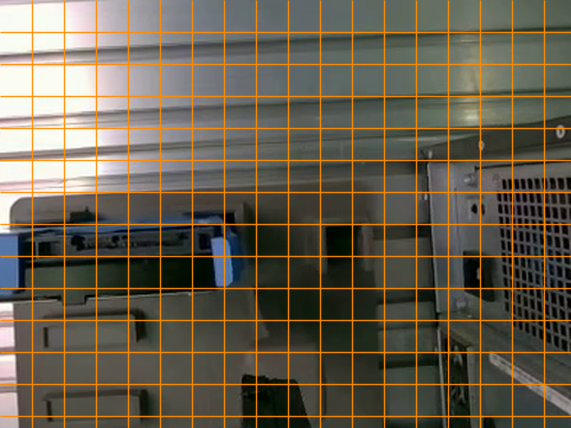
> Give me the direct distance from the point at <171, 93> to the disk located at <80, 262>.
7.0 inches
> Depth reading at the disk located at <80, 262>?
7.9 inches
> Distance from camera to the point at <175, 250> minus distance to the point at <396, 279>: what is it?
-6.6 inches
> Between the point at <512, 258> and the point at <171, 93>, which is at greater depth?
the point at <171, 93>
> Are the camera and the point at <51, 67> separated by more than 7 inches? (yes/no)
yes
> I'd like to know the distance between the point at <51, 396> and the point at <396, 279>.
8.6 inches
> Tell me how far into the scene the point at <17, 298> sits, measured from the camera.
7.8 inches
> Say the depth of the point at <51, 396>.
13.5 inches
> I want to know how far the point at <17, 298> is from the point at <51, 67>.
7.7 inches
